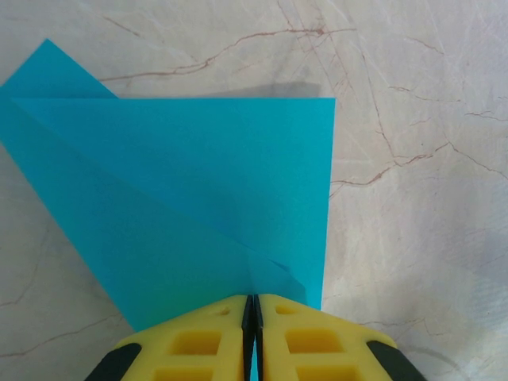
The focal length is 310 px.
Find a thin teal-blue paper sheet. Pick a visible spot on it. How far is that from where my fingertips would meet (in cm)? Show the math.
Where the fingertips would meet: at (252, 309), depth ~ 9.3 cm
Thin teal-blue paper sheet: at (189, 202), depth ~ 7.6 cm
Forward = object depth - fingertip depth = 7.6 - 9.3 = -1.7 cm
Right of the fingertips ~ -1.5 cm
Down from the fingertips ~ -3.3 cm
Total distance = sqrt(forward**2 + right**2 + down**2) = sqrt((-1.7)**2 + (-1.5)**2 + (-3.3)**2) = 4.0 cm
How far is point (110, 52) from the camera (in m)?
0.06
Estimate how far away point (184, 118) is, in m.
0.07
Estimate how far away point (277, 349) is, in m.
0.06
